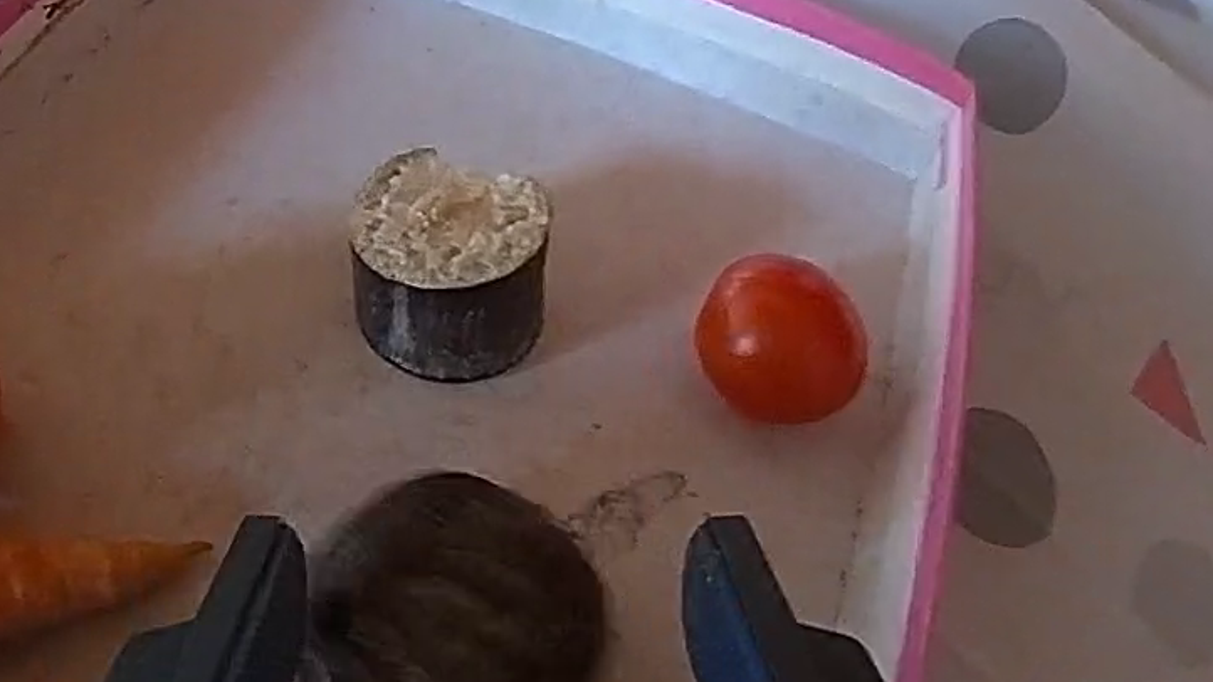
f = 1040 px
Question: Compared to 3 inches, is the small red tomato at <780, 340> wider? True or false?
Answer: False

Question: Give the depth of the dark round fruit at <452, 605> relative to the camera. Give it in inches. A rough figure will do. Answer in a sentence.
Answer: The depth of the dark round fruit at <452, 605> is 5 inches.

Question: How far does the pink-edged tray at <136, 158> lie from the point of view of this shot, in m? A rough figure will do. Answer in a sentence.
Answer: The estimated depth of the pink-edged tray at <136, 158> from the camera is 0.20 meters.

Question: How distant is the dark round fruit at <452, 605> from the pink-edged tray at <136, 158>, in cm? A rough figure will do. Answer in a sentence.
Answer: The distance separating the pink-edged tray at <136, 158> and the dark round fruit at <452, 605> is roughly 12 centimeters.

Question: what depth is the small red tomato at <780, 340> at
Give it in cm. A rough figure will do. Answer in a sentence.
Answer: The depth of the small red tomato at <780, 340> is 17 centimeters.

